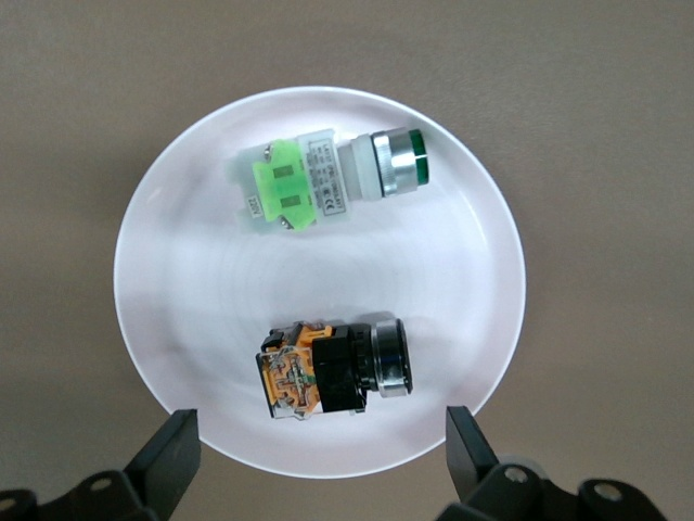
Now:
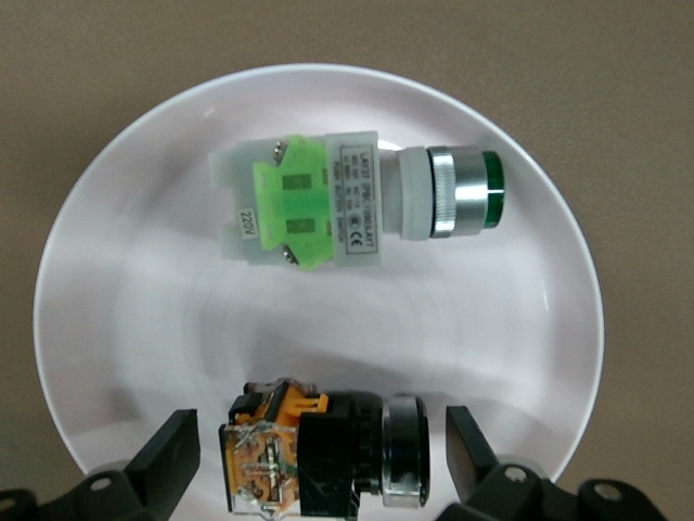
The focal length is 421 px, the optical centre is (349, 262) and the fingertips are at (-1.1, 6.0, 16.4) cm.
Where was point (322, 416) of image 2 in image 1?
[328, 338]
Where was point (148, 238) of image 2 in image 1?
[185, 229]
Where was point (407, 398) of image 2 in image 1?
[389, 321]
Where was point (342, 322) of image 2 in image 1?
[333, 272]
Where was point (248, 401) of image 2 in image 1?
[274, 337]
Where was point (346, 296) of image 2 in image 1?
[333, 251]
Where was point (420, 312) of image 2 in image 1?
[390, 255]
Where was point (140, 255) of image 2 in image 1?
[181, 243]
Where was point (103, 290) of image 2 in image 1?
[158, 274]
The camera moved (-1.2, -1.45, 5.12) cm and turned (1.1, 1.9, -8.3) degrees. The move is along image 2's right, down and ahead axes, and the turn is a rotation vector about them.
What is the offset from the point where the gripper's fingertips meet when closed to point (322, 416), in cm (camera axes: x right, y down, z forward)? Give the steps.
Same point in image 1: (328, 338)
Lens distortion: small
Without the rotation = (328, 338) rotated by (-1.1, -1.9, 8.3) degrees = (303, 342)
Parallax in y = 342 - 416 = -74 px
Pixels from centre = 342 - 262 = 80 px
Depth = (focal length * move down - pixels from centre * move ahead) / parallax = (421 * (-1.45) - 80 * 5.12) / (-74) = (-610.45 - 409.6) / (-74) = -1020.05 / (-74) = 13.8 cm
Right of the camera = (x - centre x) * depth / focal length = (322 - 349) * 13.8 / 421 = -0.9 cm
Down from the camera = (y - centre y) * depth / focal length = (416 - 262) * 13.8 / 421 = 5.0 cm
From the fingertips = (right, down, depth) - fingertips = (-0.9, 5.0, 13.8) - (-1.1, 6.0, 16.4) = (0.2, -1.0, -2.6) cm
Between the fingers? maybe
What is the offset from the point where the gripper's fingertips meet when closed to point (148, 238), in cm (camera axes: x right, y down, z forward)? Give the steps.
Same point in image 1: (185, 229)
Lens distortion: small
Without the rotation = (185, 229) rotated by (-1.1, -1.9, 8.3) degrees = (175, 212)
Parallax in x = 175 - 148 = 27 px
Pixels from centre = 175 - 349 = -174 px
Depth = (focal length * move right - pixels from centre * move ahead) / parallax = (421 * (-1.2) - (-174) * 5.12) / 27 = (-505.2 - (-890.88)) / 27 = 385.68 / 27 = 14.3 cm
Right of the camera = (x - centre x) * depth / focal length = (148 - 349) * 14.3 / 421 = -6.8 cm
Down from the camera = (y - centre y) * depth / focal length = (238 - 262) * 14.3 / 421 = -0.8 cm
From the fingertips = (right, down, depth) - fingertips = (-6.8, -0.8, 14.3) - (-1.1, 6.0, 16.4) = (-5.7, -6.8, -2.1) cm
Between the fingers? no
